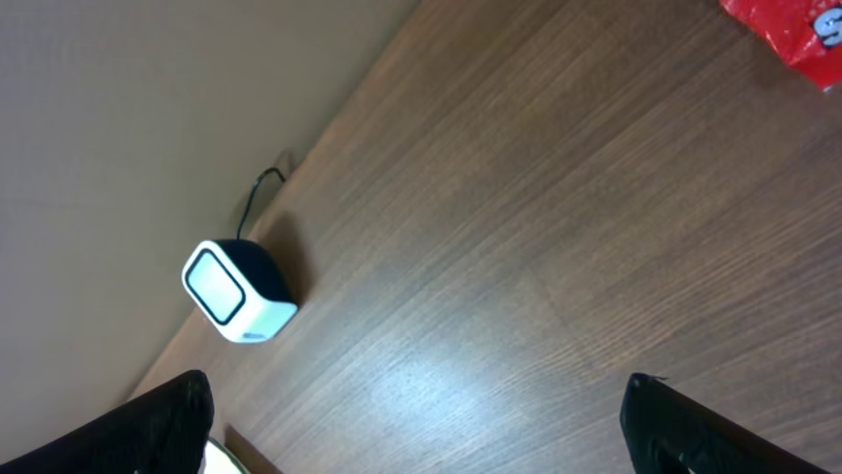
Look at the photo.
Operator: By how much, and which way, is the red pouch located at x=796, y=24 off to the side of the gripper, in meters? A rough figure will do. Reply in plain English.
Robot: Roughly 0.23 metres right.
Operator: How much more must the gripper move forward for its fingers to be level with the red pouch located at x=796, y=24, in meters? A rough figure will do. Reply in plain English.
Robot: 0.22 metres in the pointing direction.
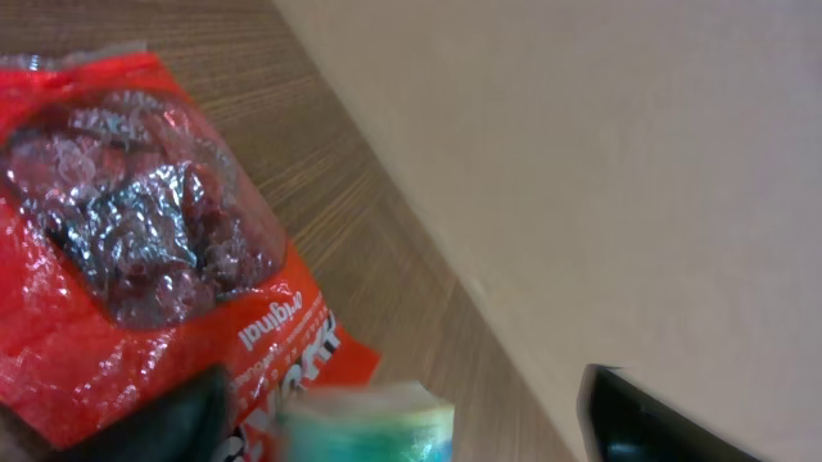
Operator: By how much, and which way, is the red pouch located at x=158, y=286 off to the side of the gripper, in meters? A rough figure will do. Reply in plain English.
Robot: Roughly 0.07 metres left.
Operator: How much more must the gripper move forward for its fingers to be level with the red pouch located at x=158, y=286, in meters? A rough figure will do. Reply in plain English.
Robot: 0.03 metres in the pointing direction.
